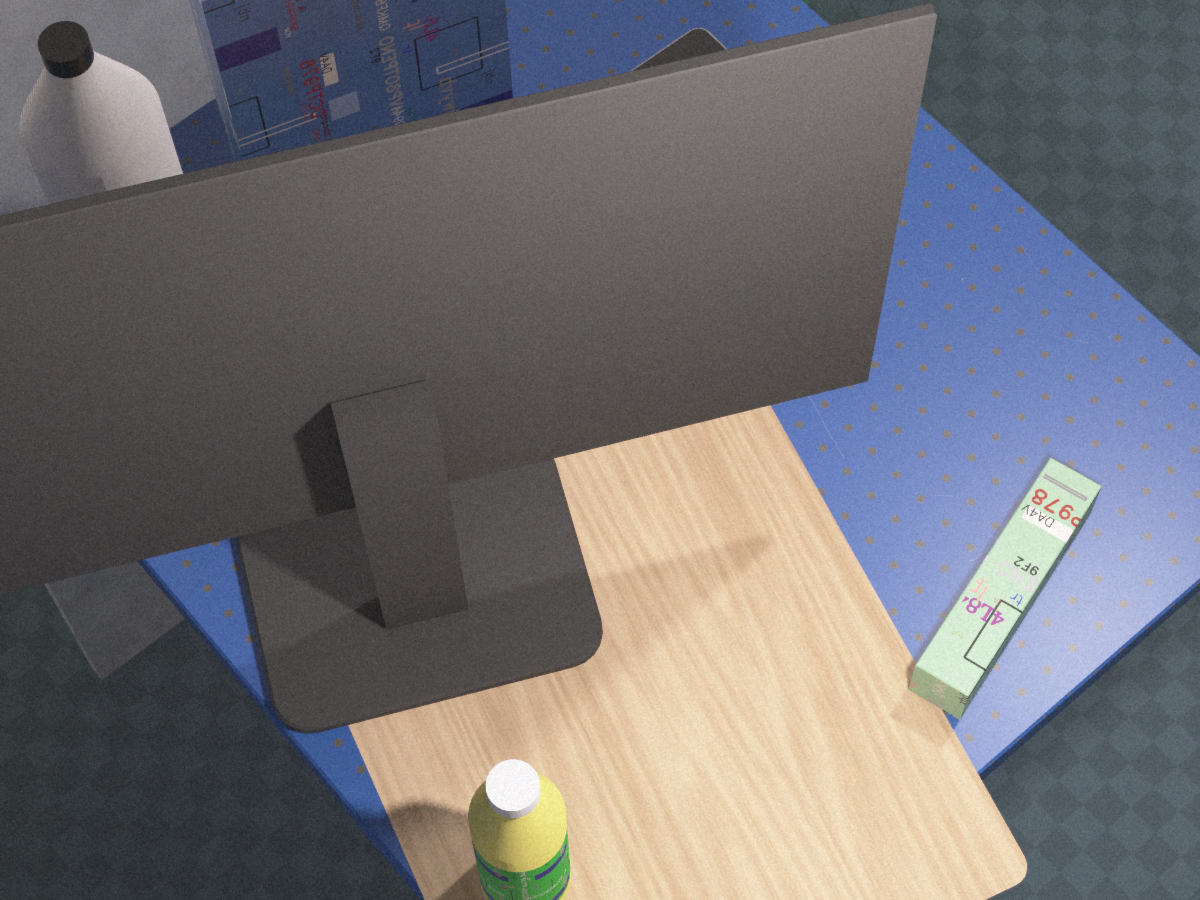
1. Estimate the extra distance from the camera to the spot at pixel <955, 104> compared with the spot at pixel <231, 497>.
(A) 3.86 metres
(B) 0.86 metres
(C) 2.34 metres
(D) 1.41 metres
(D)
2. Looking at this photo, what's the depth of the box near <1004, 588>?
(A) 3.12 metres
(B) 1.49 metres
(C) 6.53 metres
(B)
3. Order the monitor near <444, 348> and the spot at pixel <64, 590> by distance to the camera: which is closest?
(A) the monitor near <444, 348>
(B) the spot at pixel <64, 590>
(A)
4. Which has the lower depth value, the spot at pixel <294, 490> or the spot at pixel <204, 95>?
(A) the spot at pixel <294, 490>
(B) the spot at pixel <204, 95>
(A)
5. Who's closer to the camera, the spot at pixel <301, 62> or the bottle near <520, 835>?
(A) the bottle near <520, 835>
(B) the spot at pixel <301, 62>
(A)
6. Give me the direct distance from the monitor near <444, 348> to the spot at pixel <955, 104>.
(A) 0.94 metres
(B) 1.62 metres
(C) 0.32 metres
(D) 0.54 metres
(B)
